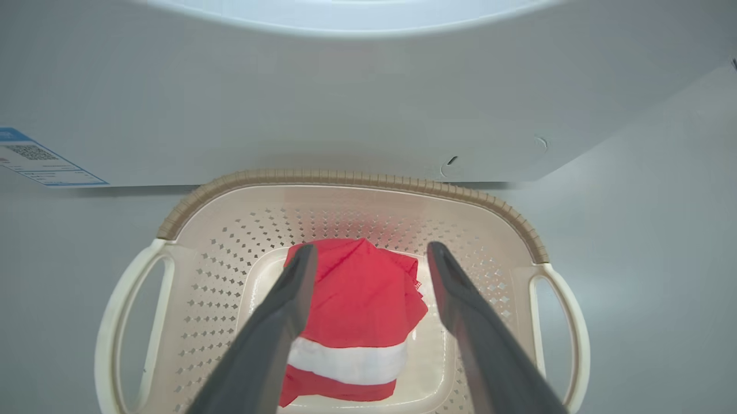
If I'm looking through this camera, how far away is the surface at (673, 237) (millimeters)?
Looks like 433 mm.
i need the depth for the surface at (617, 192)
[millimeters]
Estimated at 434 mm.
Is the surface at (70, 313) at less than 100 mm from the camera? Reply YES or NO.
NO
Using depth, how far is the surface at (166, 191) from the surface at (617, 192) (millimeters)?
About 633 mm, straight-line.
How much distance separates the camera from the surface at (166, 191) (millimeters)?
About 303 mm.
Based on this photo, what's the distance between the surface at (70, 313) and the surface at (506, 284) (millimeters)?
The distance is about 395 mm.
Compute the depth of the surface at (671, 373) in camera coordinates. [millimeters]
Looks like 361 mm.
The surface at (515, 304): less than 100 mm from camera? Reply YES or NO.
NO
